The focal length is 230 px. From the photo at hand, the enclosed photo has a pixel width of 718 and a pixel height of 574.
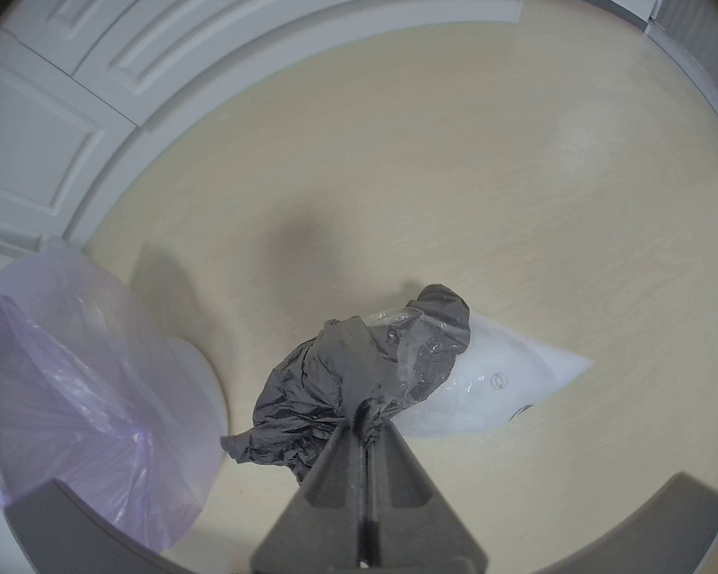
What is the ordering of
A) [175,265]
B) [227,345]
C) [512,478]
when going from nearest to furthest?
[512,478]
[227,345]
[175,265]

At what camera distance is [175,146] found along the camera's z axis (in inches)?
13.62

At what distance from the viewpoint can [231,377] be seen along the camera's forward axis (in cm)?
23.0

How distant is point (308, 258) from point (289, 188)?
95 mm

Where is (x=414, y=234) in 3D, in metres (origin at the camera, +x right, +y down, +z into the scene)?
(0.052, -0.050, 0.212)

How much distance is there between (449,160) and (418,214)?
7.6cm

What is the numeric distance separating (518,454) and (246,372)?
0.955 feet

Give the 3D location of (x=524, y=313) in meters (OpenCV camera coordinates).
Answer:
(0.150, 0.022, 0.178)

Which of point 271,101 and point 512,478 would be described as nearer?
point 512,478

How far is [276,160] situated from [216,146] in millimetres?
151

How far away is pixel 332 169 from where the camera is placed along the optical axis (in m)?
0.245

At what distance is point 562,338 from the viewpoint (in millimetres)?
165

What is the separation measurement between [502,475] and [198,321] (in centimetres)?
38.3

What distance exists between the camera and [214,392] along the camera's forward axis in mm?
213

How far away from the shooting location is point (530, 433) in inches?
6.05

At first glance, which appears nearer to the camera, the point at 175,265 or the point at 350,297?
the point at 350,297

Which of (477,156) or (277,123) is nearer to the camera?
(477,156)

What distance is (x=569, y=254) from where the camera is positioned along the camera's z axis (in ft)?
0.577

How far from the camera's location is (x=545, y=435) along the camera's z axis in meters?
0.150

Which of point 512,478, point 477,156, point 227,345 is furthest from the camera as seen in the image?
point 227,345

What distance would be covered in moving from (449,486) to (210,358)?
0.977 ft

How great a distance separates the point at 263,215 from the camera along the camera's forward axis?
0.833ft

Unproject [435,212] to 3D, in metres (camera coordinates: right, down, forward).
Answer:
(0.074, -0.074, 0.212)
